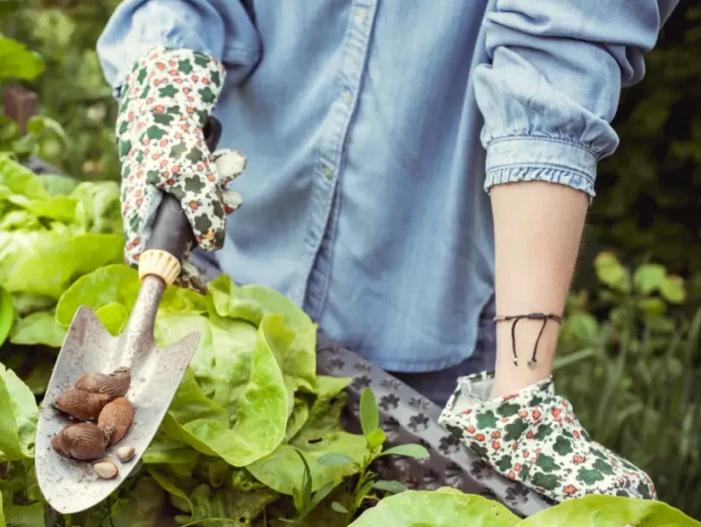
The z-distance from the camera to the glove cuff @ <176, 81> is 96.8 cm.
Relative to the camera, the floral gardening glove @ <174, 149> sits at a depth of 92.8 cm.
The camera is separated from the rolled-up shirt cuff @ <540, 162> by 88.2 cm.
The black handle grip sits 91.6 cm from the camera.
The surface at <579, 474> appears at a camera distance of 83.3 cm.
In camera coordinates, the garden trowel has a depth of 88.5 cm.
